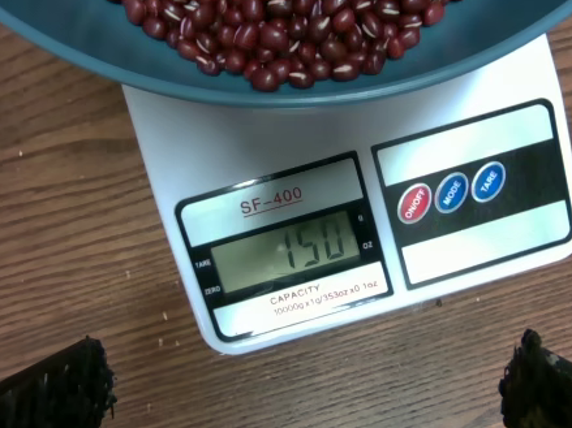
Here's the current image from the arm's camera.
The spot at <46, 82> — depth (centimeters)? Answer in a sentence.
Relative to the camera, the spot at <46, 82> sits at a depth of 17.7 cm.
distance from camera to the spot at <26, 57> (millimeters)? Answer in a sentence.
The range from the camera to the spot at <26, 57> is 177 mm.
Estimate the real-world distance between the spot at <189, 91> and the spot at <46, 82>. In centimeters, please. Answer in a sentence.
The spot at <46, 82> lies at a distance from the spot at <189, 91> of about 13.8 cm.
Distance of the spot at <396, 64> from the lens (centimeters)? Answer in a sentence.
The distance from the camera to the spot at <396, 64> is 12.2 cm.
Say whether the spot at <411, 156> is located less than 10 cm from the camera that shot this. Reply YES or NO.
NO.
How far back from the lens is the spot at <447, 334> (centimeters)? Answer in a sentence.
The spot at <447, 334> lies at roughly 17.2 cm from the camera.
